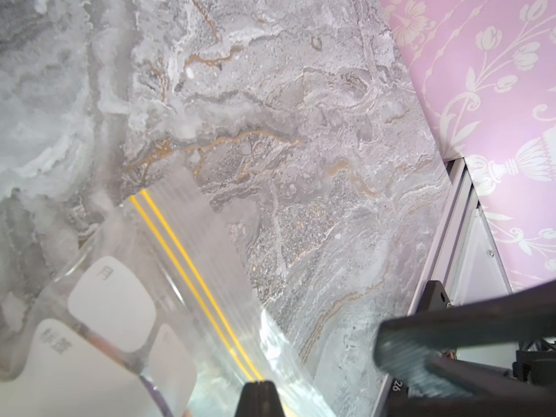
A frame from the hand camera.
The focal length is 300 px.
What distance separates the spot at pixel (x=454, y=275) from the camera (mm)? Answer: 359 mm
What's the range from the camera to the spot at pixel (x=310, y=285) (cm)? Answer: 19.3 cm
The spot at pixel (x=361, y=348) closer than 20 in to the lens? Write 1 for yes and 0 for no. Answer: 1
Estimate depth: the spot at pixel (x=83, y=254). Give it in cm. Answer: 10.9 cm
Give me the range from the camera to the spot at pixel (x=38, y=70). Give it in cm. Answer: 11.1 cm
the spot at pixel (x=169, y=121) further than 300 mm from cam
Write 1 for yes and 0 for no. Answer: 0
